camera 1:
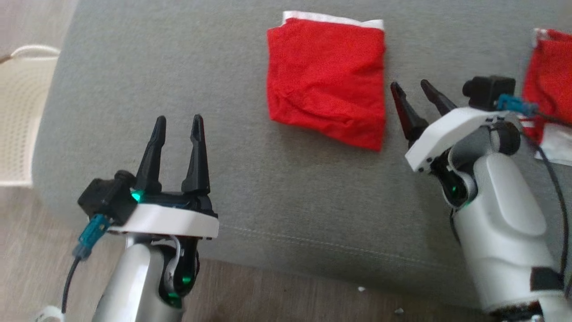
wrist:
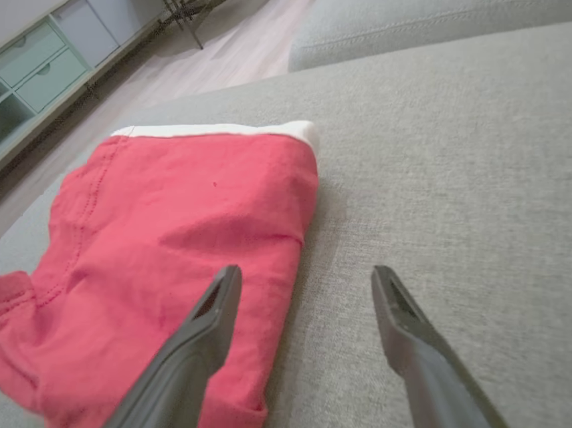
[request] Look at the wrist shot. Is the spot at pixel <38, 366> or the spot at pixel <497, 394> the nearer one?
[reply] The spot at pixel <497, 394>.
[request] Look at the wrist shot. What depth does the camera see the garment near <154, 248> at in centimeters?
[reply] Around 14.8 cm.
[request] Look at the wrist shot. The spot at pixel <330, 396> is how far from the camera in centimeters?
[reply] Around 11.9 cm.
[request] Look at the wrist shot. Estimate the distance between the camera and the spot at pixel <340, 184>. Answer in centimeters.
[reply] Around 19.3 cm.
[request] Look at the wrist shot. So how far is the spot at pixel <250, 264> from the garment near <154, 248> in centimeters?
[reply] Around 4.3 cm.
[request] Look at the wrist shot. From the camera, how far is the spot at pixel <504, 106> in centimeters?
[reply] Around 18.1 cm.
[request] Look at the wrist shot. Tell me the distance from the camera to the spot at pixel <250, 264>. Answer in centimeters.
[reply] Around 14.2 cm.
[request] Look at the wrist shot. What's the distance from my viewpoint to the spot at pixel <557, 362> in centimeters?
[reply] Around 9.5 cm.
